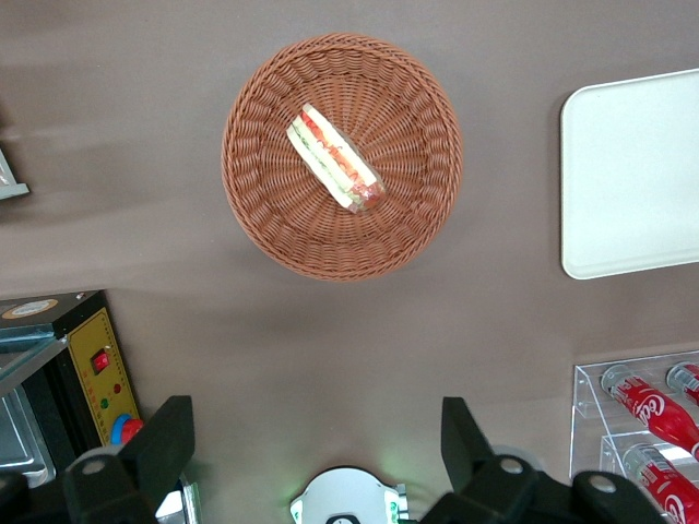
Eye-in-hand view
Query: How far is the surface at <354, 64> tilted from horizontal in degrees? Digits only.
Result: 64
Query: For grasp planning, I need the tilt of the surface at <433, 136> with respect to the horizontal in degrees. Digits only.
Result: 62
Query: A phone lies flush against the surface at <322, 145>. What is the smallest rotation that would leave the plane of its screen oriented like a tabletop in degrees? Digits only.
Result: 44
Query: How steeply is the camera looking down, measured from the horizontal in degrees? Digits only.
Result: 73
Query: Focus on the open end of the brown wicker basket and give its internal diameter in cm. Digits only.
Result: 27.2
